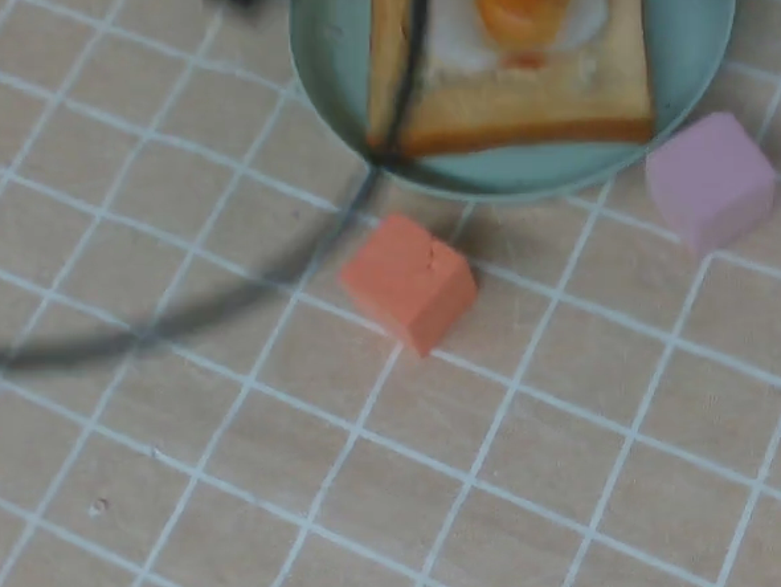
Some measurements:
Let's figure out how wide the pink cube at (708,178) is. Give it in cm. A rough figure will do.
Roughly 4 centimetres.
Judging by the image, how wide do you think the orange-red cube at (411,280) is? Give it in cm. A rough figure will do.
Roughly 5 centimetres.
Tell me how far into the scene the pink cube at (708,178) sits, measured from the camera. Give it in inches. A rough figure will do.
Roughly 17 inches.
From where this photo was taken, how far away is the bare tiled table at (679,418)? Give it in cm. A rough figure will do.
Roughly 44 centimetres.
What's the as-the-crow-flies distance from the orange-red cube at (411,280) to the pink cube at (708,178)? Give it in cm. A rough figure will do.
Roughly 12 centimetres.
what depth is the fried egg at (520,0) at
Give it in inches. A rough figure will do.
Roughly 19 inches.
